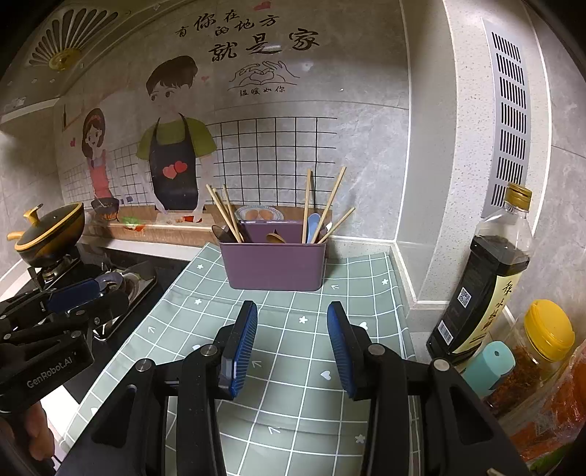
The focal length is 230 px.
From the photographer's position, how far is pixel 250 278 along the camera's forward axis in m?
0.414

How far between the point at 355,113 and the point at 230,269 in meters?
0.379

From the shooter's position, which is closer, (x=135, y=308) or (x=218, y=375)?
(x=218, y=375)

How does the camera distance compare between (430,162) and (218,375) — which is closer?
(218,375)

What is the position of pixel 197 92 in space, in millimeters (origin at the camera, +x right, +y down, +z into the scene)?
(-211, -350, 381)

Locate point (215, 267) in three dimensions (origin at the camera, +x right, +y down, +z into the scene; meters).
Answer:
(-0.174, 0.041, 0.489)

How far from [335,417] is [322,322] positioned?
0.539 feet

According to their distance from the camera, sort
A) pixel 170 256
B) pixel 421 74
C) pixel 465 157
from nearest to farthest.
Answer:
pixel 465 157, pixel 421 74, pixel 170 256

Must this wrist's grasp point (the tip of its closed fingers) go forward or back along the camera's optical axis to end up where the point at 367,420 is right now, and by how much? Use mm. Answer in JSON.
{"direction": "forward", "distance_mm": 71}

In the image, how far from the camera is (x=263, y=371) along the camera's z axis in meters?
0.275

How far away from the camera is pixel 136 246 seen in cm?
58.9

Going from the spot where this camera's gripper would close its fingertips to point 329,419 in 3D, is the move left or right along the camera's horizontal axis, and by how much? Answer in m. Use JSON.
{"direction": "right", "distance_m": 0.043}

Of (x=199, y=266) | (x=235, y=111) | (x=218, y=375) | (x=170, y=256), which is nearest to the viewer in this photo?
(x=218, y=375)

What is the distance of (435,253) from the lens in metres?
0.264

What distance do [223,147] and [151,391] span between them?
0.483 metres

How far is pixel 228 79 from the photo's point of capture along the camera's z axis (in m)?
0.360

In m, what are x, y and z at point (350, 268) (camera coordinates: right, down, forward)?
(0.125, 0.042, 0.471)

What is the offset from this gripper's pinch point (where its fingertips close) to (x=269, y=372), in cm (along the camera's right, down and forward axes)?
(-3.3, 13.2, 14.5)

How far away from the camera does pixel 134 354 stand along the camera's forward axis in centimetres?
27.0

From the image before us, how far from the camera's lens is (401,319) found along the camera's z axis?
1.031 ft

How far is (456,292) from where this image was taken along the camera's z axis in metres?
0.227

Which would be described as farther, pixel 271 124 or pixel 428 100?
pixel 271 124

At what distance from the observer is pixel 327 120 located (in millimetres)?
378

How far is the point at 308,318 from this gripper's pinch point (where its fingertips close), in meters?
0.246

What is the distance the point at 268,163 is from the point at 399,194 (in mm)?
278

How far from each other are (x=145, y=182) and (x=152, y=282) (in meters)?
0.303

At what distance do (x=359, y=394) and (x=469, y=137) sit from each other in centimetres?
28.5
